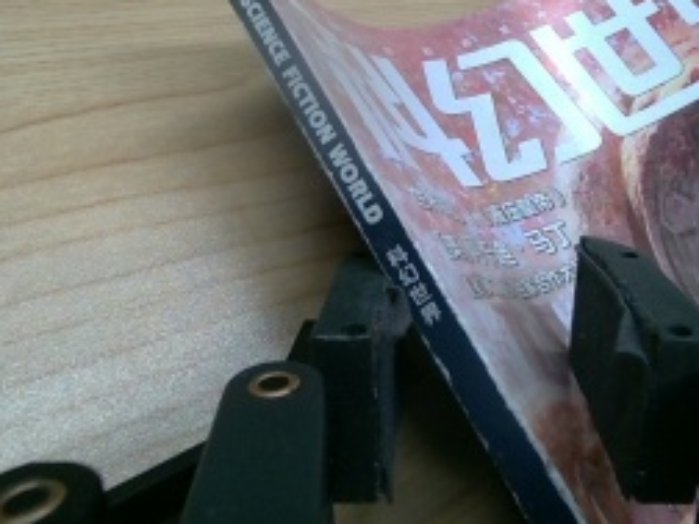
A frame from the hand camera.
Query: How far away does the cover seen at (675, 131) sit from the point where this was shot in centimeters? Tell me briefly.
Result: Roughly 15.0 cm.
Query: From this vantage point, how far off is the spot at pixel (167, 237) in centimeters? Tell me briefly.
Result: Its depth is about 11.5 cm.
Query: The cover seen at (675, 131) and the spot at pixel (411, 267): distance in centimeters? Tell me briefly.
Result: The distance is about 10.8 cm.
Query: Is the spot at pixel (359, 486) at a shallower depth than the spot at pixel (481, 511)?
Result: Yep.
Query: What's the z-distance of the spot at pixel (686, 350) from the camera in centimeters? Tell me briefly.
Result: Somewhere near 6.6 cm.
Query: the depth at the spot at pixel (359, 328) in centimeters? Tell me briefly.
Result: That's 7.5 cm.
Query: dist the spot at pixel (686, 350) to the spot at pixel (481, 511) in centimeters? Tell me briefly.
Result: They're about 5.0 cm apart.
Query: Give me the depth of the spot at pixel (425, 309). Use centimeters. Tell me briefly.
Result: About 8.4 cm.
